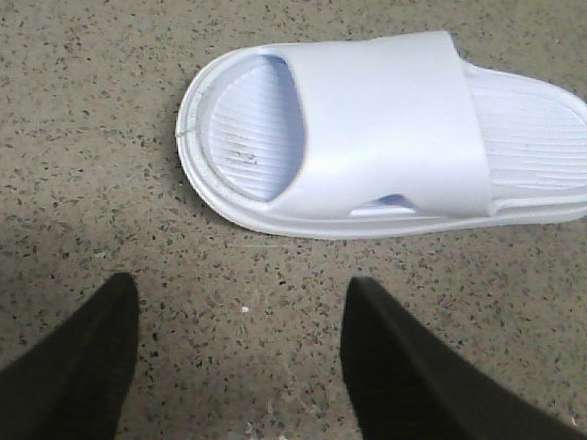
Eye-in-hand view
To bring the tool in line with the slipper at (384, 136), nudge it right.
Looking through the wrist camera, the vertical separation between the gripper's forward line and the slipper at (384, 136) is 0.5 cm up.
Counting only the direction the gripper points, the slipper at (384, 136) is ahead of the jaw tips by 11.1 cm.
